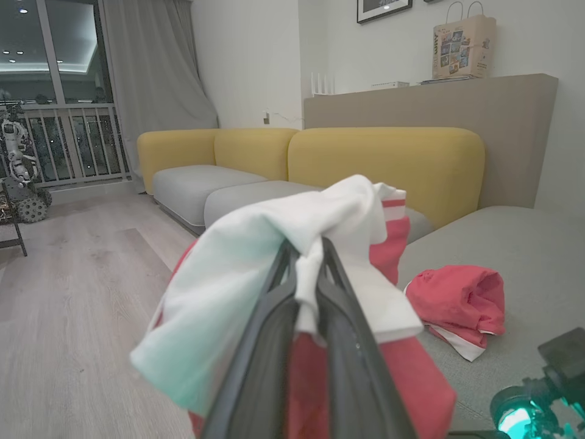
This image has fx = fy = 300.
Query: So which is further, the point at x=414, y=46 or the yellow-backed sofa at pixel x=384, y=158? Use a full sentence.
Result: Between the point at x=414, y=46 and the yellow-backed sofa at pixel x=384, y=158, the more distant from the lens is the point at x=414, y=46.
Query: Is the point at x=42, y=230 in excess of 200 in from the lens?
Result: No
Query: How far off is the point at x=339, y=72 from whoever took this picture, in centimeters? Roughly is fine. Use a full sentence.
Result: From the lens, the point at x=339, y=72 is about 218 cm away.
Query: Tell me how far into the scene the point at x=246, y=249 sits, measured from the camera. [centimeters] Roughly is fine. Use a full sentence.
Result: The estimated depth of the point at x=246, y=249 from the camera is 11 cm.
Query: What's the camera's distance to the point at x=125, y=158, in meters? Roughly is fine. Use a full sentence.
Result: The point at x=125, y=158 sits 3.43 m from the camera.
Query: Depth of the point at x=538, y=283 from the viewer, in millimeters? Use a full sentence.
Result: The camera is separated from the point at x=538, y=283 by 609 mm.
